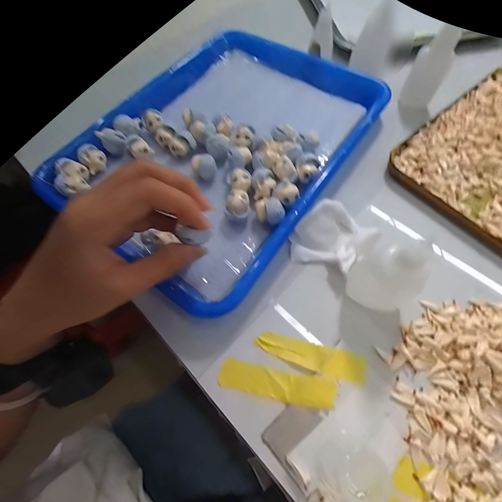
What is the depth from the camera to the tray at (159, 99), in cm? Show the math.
Edge pixels: (343, 67), (163, 294)
Physical span across the line of sight ≈ 31.8 cm
Span in the image = √((343 − 163)² + (294 − 67)²) = 290 px
Focal length ≈ 260 px
Distance from the camera = focal length × physical span / span in the image = 260 × 31.8 / 290 = 28.5 cm
